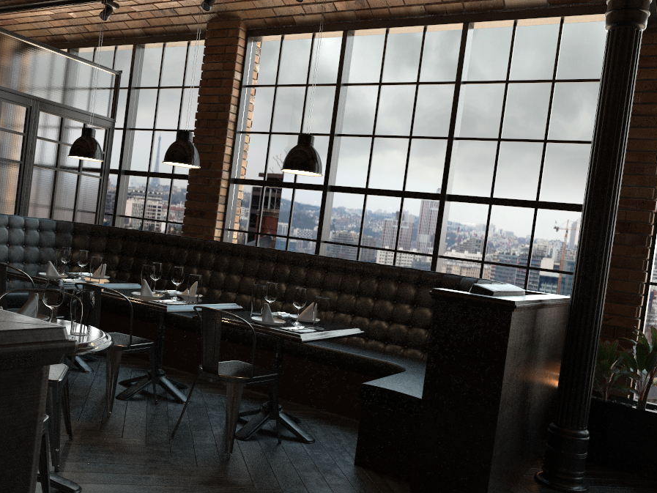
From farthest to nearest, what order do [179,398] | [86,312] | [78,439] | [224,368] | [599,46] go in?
1. [599,46]
2. [179,398]
3. [224,368]
4. [78,439]
5. [86,312]

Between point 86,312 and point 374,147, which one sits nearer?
point 86,312

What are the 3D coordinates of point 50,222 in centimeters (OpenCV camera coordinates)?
(-293, -26, 680)

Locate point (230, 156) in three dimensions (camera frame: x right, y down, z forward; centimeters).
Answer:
(-107, -98, 706)

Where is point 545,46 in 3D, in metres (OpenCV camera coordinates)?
(1.83, -1.69, 5.57)

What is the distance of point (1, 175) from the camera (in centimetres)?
673

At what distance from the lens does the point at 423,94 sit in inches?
240

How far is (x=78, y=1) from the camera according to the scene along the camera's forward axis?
669 centimetres

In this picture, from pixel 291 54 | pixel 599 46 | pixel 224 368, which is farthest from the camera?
pixel 291 54

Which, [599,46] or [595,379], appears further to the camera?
[599,46]

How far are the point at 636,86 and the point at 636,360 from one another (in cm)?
206

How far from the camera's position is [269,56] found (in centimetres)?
700

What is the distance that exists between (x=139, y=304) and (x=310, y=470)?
5.63ft

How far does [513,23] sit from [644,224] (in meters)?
2.08

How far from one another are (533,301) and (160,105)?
18.0 feet

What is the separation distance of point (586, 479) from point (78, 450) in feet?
10.5

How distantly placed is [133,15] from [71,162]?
6.07 feet

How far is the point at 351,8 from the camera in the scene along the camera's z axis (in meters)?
6.29

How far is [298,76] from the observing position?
680cm

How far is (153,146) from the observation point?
7774 millimetres

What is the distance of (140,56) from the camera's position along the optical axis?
7.96m

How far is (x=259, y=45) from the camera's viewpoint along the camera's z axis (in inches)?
278

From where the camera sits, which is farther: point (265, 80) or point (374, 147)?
point (265, 80)
